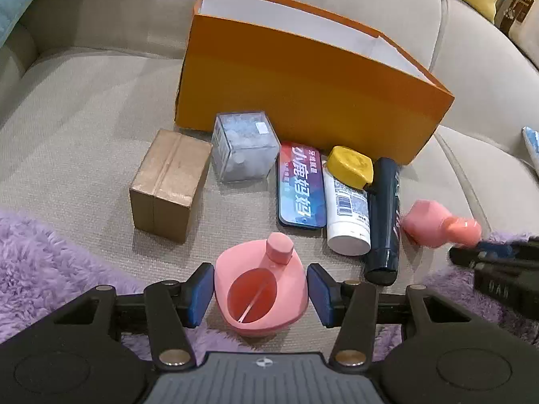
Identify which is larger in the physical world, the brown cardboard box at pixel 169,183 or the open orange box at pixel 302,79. The open orange box.
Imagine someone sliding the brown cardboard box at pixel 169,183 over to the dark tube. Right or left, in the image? Right.
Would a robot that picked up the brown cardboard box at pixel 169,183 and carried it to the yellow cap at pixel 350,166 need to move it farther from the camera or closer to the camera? Farther.
